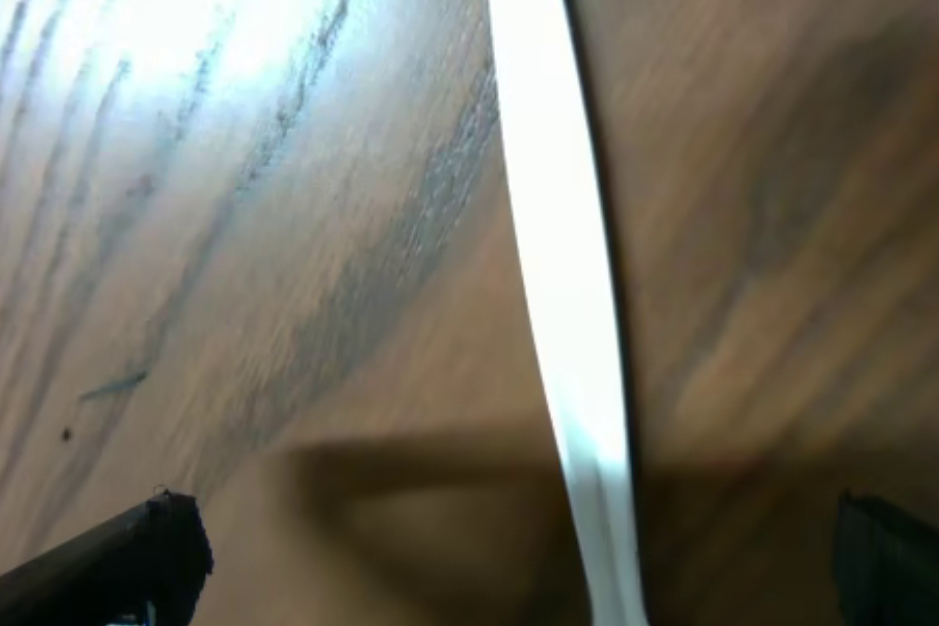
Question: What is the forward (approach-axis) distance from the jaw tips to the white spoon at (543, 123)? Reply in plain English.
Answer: The along-axis distance from the fingertips to the white spoon at (543, 123) works out to 17 mm.

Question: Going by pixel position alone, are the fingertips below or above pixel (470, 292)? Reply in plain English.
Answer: In the photo, the fingertips are below pixel (470, 292).

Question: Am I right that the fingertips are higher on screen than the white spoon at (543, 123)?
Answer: No.

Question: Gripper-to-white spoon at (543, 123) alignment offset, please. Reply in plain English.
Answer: The alignment correction needed for the white spoon at (543, 123) in the gripper's own frame is 5 mm right and 54 mm up.

